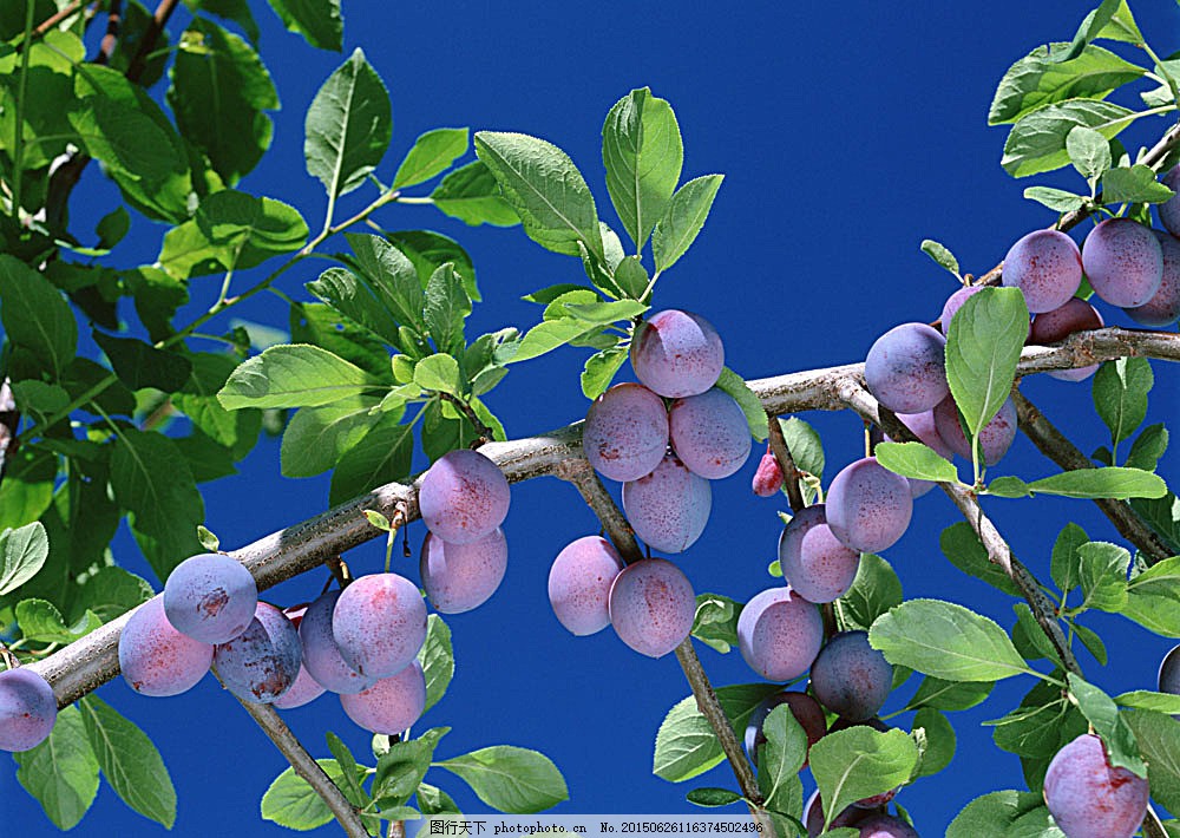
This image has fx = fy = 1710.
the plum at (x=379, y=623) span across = 3 centimeters.
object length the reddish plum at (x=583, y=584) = 4 centimeters.
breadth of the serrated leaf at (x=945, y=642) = 3 centimeters.
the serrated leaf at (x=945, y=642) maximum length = 6 centimeters.
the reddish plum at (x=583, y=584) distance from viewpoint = 68 centimeters.
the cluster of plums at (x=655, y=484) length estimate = 13 centimeters.
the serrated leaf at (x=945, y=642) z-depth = 62 centimeters.
